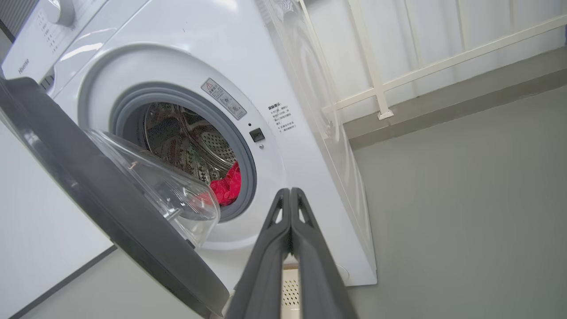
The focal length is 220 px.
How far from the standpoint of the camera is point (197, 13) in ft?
0.962

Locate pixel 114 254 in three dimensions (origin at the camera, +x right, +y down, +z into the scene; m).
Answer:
(-1.200, 0.554, 1.532)

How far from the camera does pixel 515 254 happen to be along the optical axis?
1.500ft

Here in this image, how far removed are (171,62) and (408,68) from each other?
1202mm

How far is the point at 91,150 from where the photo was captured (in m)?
0.199

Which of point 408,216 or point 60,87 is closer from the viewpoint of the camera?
point 60,87

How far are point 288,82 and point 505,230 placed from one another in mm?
632

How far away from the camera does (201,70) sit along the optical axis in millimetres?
354

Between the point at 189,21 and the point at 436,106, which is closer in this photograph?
the point at 189,21

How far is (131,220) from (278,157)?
260mm

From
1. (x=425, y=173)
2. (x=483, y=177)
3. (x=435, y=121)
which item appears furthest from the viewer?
(x=435, y=121)

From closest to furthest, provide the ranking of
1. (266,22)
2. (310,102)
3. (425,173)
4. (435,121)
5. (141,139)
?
(266,22) < (310,102) < (141,139) < (425,173) < (435,121)

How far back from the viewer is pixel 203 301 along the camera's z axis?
0.236m

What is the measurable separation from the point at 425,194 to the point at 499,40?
0.872 metres

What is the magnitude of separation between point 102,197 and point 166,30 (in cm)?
26.8

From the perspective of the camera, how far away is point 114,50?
34.9 cm

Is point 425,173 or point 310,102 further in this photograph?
point 425,173

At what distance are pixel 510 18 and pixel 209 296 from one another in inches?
58.60

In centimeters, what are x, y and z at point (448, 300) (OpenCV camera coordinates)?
(35.9, 26.5, 45.2)

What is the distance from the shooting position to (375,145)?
1147 millimetres

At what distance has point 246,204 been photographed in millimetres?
495

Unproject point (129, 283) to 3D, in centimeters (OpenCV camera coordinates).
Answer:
(-79.4, 55.1, 110.9)

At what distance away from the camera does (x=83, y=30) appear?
0.341 metres
